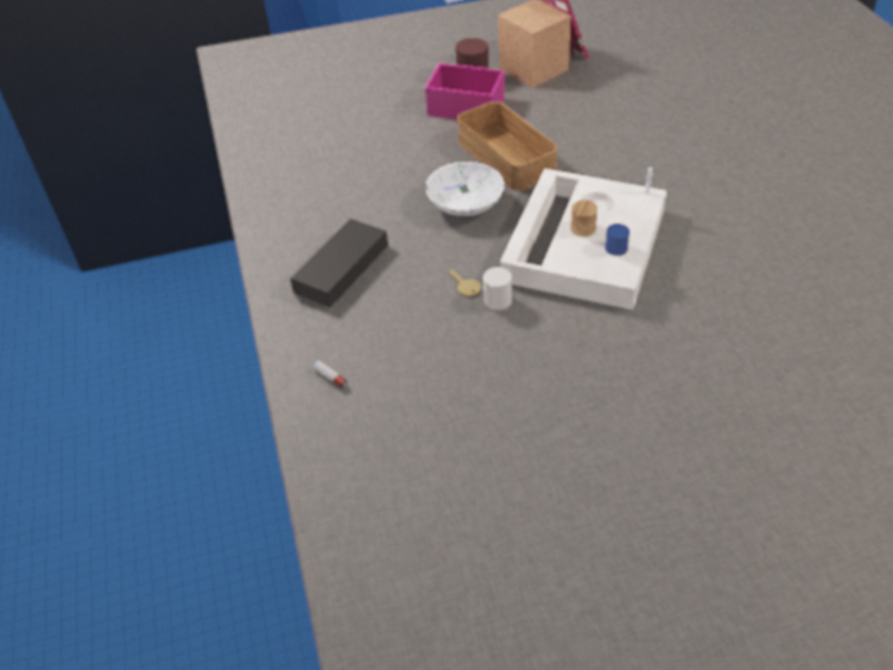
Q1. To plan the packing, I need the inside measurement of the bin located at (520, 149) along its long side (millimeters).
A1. 147 millimeters

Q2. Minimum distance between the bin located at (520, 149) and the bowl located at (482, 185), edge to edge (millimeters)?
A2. 18 millimeters

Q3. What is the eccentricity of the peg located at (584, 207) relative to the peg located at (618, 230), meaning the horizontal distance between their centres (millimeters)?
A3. 53 millimeters

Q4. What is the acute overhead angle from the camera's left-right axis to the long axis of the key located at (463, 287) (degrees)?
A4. 36°

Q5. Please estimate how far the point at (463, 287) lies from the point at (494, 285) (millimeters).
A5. 63 millimeters

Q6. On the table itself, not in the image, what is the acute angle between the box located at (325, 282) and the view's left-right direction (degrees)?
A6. 60°

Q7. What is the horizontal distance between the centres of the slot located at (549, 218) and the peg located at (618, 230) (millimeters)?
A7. 97 millimeters

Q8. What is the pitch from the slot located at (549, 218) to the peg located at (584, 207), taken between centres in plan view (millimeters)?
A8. 46 millimeters

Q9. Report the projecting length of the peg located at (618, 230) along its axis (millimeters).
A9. 28 millimeters

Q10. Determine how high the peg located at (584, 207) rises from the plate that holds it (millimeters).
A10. 33 millimeters

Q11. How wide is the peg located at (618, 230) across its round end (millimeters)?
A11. 29 millimeters

